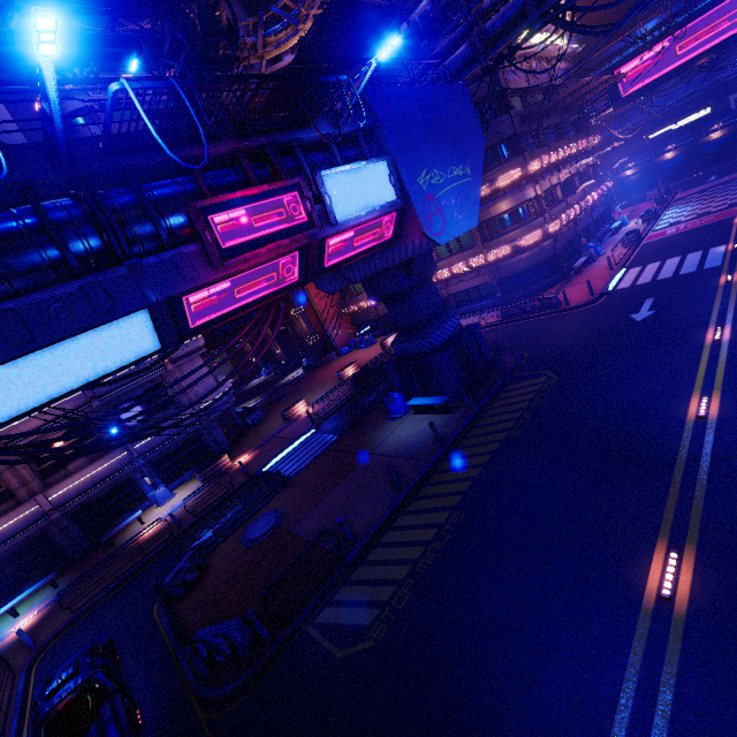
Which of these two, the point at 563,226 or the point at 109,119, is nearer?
the point at 109,119

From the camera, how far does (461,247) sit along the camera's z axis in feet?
104

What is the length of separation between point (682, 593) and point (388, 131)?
15674 mm

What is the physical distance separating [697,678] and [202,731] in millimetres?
10661

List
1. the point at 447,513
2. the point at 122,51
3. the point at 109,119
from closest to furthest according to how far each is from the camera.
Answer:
the point at 109,119
the point at 447,513
the point at 122,51

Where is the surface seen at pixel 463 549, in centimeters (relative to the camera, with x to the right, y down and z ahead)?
(269, 514, 1044)

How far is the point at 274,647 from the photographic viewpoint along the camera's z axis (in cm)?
1010

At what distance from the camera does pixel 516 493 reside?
11469mm

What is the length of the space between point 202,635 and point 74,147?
12.6 meters

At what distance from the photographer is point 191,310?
9.54 metres

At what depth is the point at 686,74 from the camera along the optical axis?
35.7 m

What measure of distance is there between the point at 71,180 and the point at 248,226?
145 inches

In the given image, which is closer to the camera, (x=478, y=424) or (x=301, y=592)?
(x=301, y=592)

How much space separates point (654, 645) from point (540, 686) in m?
2.17

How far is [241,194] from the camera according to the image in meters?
9.52

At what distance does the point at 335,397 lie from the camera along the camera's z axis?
95.7 feet

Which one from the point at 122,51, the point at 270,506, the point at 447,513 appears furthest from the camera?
the point at 122,51

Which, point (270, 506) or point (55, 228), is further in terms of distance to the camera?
point (270, 506)

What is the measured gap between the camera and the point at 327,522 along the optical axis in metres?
14.3

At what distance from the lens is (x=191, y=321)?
9.73 m

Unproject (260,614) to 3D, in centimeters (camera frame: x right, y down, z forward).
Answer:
(-336, 766, 1148)

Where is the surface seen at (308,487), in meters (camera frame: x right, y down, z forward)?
(-2.89, 5.71, 17.64)

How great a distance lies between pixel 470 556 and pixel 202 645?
26.4 ft
